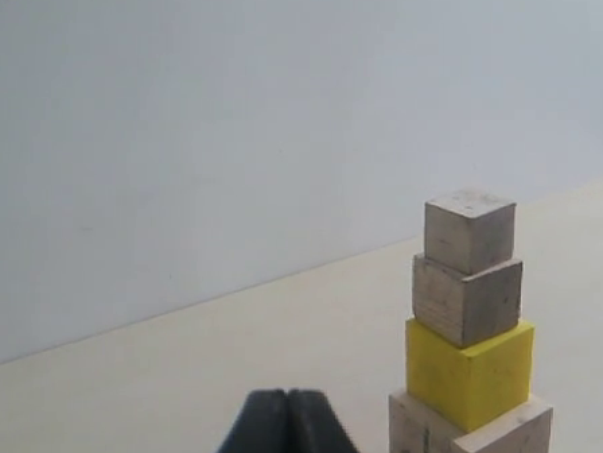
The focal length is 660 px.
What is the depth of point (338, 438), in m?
0.10
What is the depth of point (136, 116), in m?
0.68
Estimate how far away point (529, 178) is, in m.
0.99
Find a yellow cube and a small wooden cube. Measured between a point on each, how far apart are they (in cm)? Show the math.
Yellow cube: pixel (474, 383), depth ≈ 42.7 cm
Small wooden cube: pixel (469, 224), depth ≈ 39.2 cm
Offset in the image plane ≈ 10.1 cm
Depth offset = 42.7 - 39.2 = 3.5 cm
Total distance = √(offset in the image plane² + depth offset²) = √(10.1² + 3.5²) = 10.7 cm
